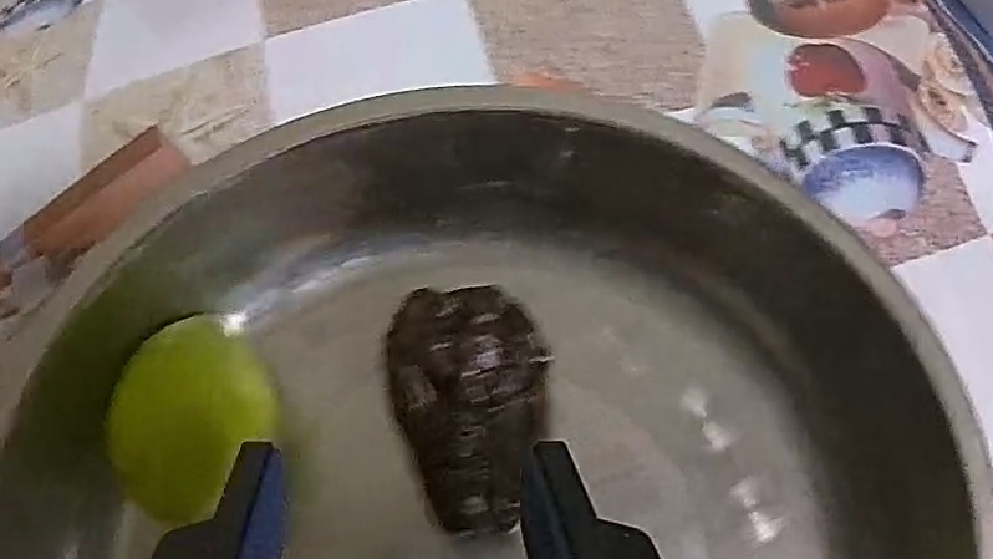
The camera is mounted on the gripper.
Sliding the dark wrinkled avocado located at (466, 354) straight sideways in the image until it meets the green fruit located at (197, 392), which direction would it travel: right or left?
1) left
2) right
1
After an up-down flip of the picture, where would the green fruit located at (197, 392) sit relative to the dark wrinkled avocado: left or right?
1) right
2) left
2
